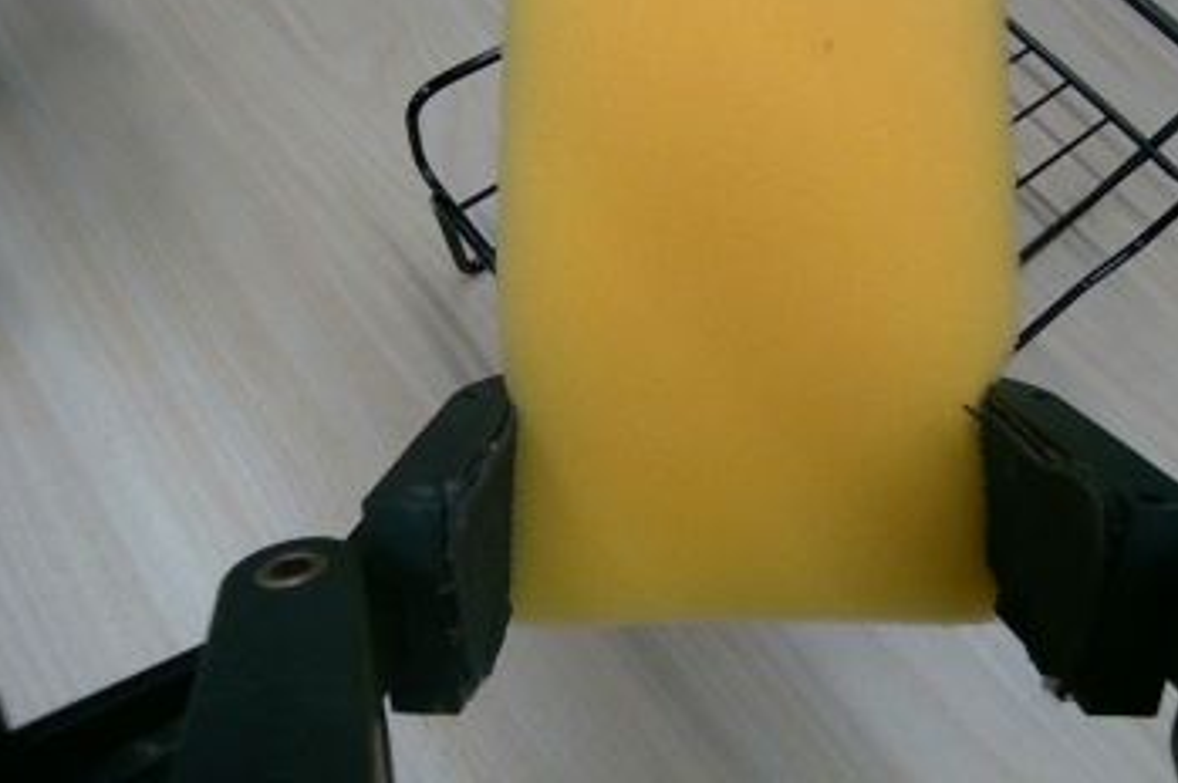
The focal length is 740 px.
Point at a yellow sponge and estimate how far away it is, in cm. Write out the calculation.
Position in the image: (757, 183)
Edges: (501, 297), (1014, 297)
Size in the image = 1014 - 501 = 513 px
Actual size: about 6.6 cm
Depth = focal length * actual size / size in the image = 740 * 6.6 / 513 = 9.5 cm
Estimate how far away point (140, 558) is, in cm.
19.0
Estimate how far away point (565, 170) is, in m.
0.095
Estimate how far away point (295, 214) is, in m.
0.233
